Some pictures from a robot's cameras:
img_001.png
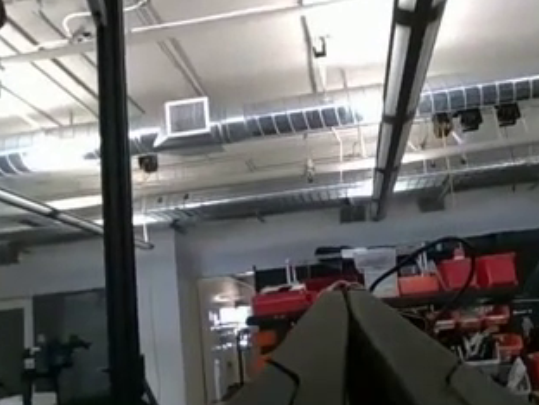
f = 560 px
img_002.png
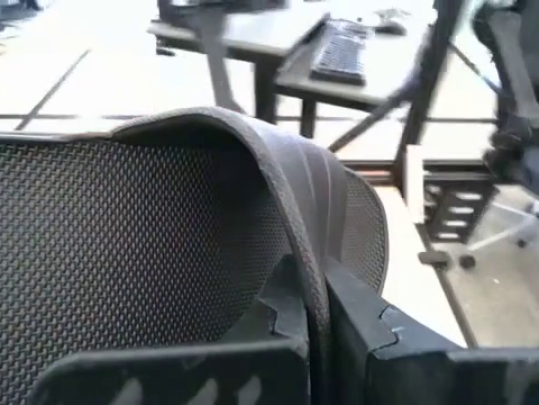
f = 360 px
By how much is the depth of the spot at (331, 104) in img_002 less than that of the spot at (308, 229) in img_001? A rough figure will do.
3.9 m
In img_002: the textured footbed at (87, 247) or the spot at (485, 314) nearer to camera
the textured footbed at (87, 247)
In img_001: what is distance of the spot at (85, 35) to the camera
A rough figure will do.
around 3.1 m
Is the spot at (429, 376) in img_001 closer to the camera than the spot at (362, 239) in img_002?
yes
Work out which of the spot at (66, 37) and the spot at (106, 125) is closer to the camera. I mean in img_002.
the spot at (106, 125)
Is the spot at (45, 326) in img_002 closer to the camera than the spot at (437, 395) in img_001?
no
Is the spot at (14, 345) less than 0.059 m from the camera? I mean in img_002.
no
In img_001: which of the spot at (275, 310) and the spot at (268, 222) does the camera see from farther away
the spot at (268, 222)
